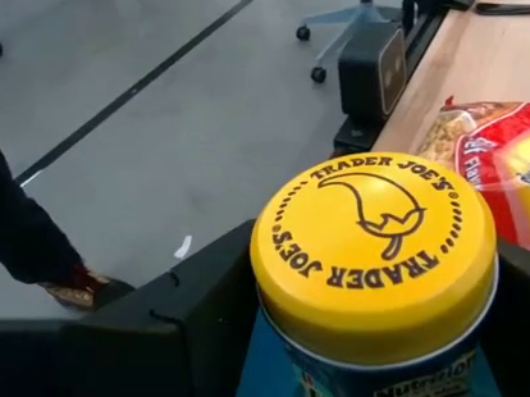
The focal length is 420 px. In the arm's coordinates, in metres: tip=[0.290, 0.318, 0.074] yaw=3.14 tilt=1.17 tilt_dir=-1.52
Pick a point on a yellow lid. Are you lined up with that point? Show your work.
Yellow lid: at (375, 255)
Where the gripper would land, going straight down: (362, 239)
Offset right in the picture ≈ 0.002 m
Offset up in the picture ≈ -0.025 m
Picture right, in the arm's axes = (cos(yaw), sin(yaw)) = (cos(3.14), sin(3.14)) = (-1.000, 0.002)
Picture up, in the arm's axes = (-sin(yaw), cos(yaw)) = (-0.002, -1.000)
Move = offset right × picture right + offset up × picture up = 0.002 × (-1.000, 0.002) + (-0.025) × (-0.002, -1.000) = (-0.002, 0.025) m
Goal = tip + move = (0.290, 0.318) + (-0.002, 0.025) = (0.288, 0.343) m
Distance to move = √((-0.002)² + 0.025²) = 0.025 m
Lined up (within 0.02 m)? 0.025 ≥ 0.02, so no
